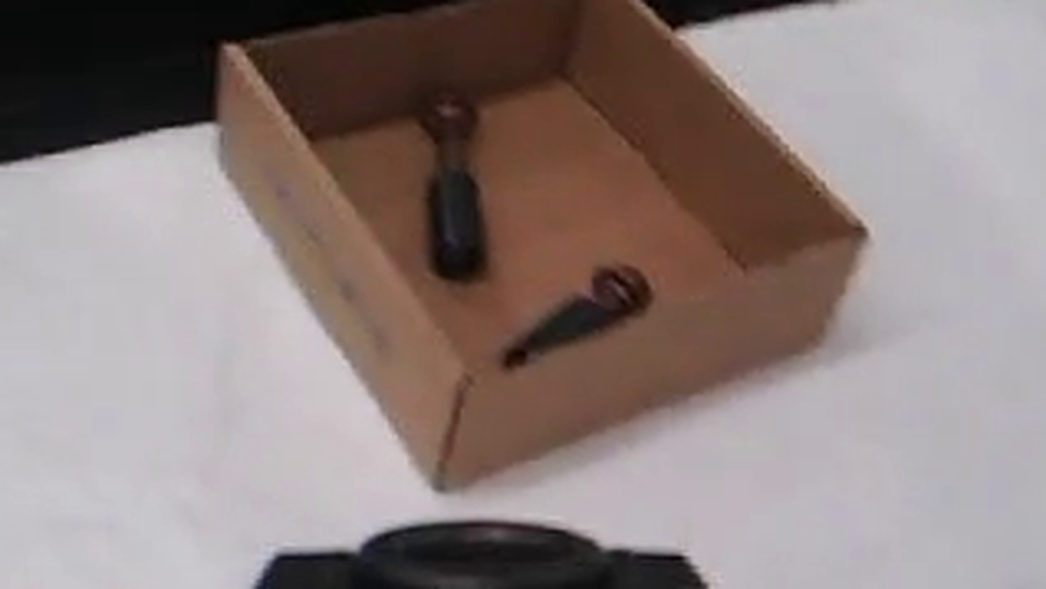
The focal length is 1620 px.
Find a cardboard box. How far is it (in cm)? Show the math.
Pixel: (616, 153)
Opposite edges: (300, 283), (747, 109)
Size in pixels = sqrt((747 - 300)^2 + (283 - 109)^2) = 480 px
Real size ≈ 15.7 cm
Depth = focal length * real size / size in pixels = 1620 * 15.7 / 480 = 53.0 cm
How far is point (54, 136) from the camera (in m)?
0.547
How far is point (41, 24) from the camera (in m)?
0.574
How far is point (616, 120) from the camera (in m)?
0.580
